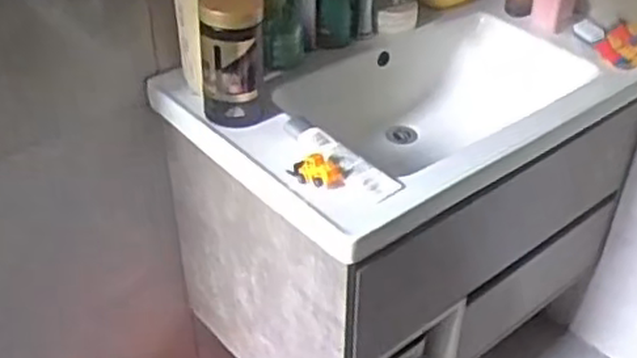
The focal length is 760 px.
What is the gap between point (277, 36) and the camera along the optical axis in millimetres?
1345

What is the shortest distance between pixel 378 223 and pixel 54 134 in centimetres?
69.2

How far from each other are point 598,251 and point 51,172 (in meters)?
1.10

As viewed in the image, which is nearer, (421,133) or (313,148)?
(313,148)

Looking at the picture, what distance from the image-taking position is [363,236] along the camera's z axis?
0.97 metres

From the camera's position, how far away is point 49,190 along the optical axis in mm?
1347

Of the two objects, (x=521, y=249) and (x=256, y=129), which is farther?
(x=521, y=249)

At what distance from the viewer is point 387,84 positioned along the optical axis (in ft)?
4.67

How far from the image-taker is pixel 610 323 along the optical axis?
5.708ft

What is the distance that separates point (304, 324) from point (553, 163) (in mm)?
496

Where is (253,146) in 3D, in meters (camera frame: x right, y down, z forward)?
(-0.095, -0.048, 1.145)

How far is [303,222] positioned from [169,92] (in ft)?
1.23

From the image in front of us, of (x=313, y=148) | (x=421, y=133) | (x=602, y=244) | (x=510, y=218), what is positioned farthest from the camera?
(x=602, y=244)

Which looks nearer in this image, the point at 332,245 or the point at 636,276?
the point at 332,245

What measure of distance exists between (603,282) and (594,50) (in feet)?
1.92

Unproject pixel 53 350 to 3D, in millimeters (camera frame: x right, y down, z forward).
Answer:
(-500, 326, 1491)

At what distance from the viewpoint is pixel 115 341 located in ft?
5.07

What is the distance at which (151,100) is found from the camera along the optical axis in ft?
4.26

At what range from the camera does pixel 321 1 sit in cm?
134.4

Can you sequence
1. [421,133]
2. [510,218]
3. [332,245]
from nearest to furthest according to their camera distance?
[332,245], [510,218], [421,133]

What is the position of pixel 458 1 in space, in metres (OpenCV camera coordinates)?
(0.292, -0.370, 1.574)

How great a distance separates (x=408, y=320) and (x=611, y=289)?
2.256 feet

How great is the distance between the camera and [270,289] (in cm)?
124.9
